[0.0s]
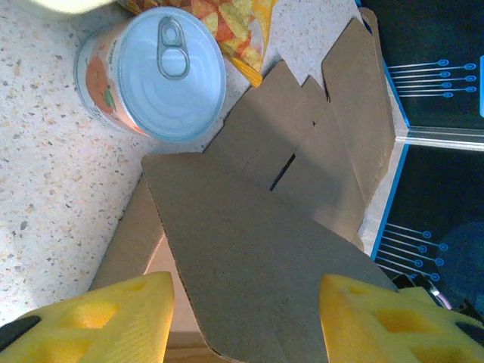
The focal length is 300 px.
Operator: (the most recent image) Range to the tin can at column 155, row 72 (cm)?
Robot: 16.2 cm
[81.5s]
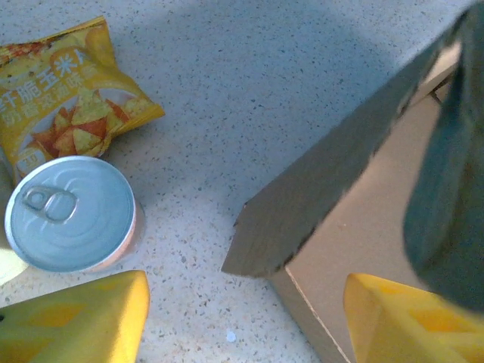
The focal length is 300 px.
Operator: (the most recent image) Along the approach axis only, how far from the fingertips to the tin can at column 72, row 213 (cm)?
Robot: 8.4 cm
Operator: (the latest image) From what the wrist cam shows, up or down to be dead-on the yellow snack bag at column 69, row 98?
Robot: up
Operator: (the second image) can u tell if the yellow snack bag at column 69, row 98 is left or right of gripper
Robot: left
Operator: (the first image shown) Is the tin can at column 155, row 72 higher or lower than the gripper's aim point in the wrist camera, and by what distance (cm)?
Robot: 5.3 cm up
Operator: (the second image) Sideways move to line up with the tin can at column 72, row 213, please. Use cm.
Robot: 10.9 cm left
